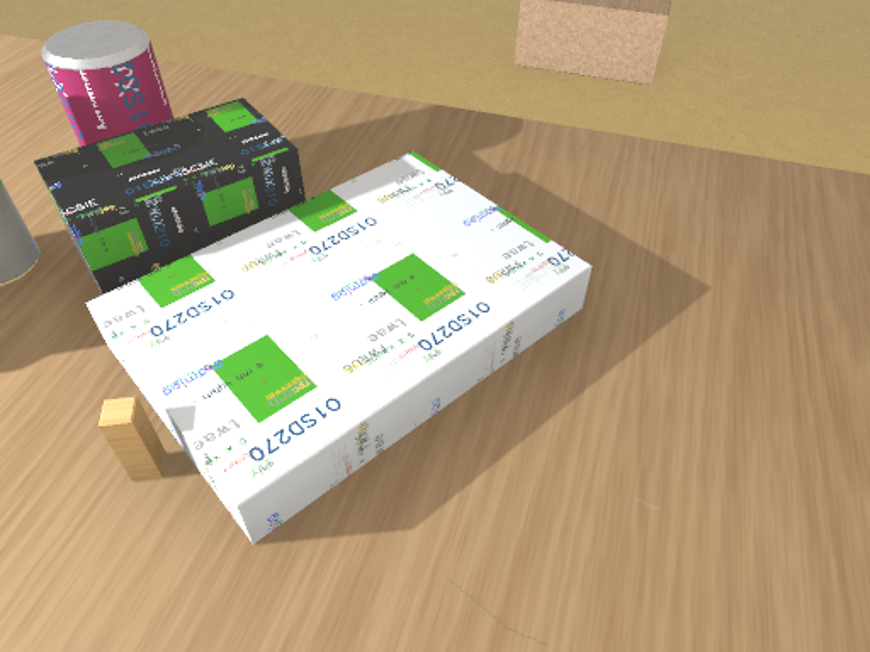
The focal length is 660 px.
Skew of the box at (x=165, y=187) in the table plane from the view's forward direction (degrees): 53°
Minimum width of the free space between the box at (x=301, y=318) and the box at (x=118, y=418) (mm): 8 millimetres
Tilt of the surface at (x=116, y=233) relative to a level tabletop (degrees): 90°
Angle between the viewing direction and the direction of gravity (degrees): 43°
